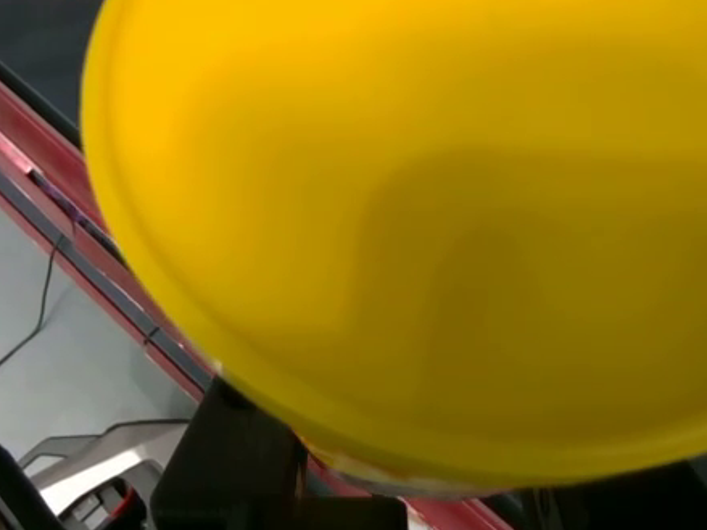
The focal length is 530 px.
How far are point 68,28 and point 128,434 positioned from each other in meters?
0.901

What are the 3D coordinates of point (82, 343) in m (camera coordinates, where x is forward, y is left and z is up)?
(1.171, 0.599, -0.176)

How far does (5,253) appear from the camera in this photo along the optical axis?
121.5 cm

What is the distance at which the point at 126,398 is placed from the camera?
1.134m

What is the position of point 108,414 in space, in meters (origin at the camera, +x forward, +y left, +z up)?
(1.127, 0.522, -0.322)

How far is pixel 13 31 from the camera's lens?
367mm

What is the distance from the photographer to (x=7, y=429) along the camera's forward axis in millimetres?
1130

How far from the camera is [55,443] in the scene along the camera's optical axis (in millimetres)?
1111

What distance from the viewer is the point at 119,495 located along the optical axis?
0.961 metres

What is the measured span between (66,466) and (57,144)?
0.900m

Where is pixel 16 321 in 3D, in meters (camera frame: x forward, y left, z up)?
(1.176, 0.749, -0.126)

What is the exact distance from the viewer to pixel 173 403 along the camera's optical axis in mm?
1121

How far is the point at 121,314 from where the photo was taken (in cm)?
115.3

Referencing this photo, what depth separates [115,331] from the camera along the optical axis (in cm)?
117.2

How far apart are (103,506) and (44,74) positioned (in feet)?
2.849
